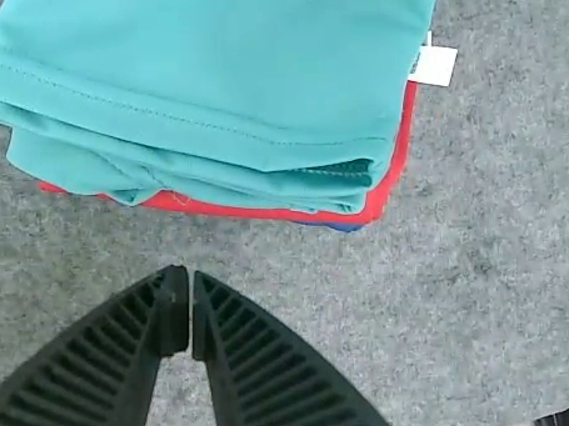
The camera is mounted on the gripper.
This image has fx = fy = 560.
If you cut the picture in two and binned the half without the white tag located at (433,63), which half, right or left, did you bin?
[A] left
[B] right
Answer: [A] left
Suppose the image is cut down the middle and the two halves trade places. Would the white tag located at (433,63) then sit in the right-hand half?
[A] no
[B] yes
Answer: [A] no
